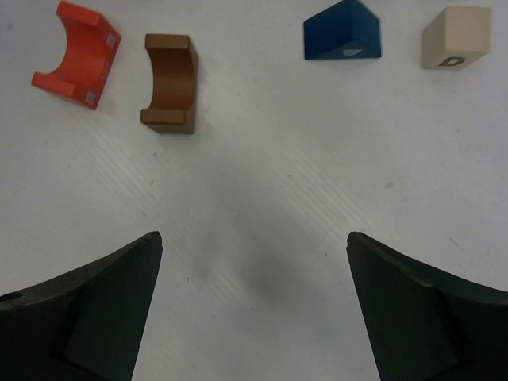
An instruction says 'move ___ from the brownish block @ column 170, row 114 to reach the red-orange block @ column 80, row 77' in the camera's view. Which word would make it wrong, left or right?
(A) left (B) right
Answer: (B) right
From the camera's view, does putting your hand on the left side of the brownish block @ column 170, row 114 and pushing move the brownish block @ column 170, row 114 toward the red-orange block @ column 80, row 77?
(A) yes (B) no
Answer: (B) no
